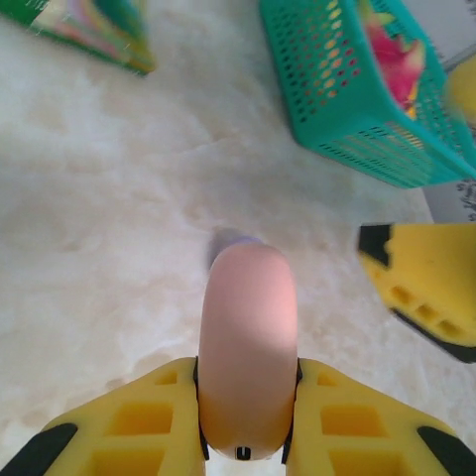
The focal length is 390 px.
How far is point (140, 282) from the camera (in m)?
0.211
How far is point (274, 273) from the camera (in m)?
0.081
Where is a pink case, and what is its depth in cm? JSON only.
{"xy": [247, 328], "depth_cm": 7.3}
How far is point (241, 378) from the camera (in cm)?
7.2
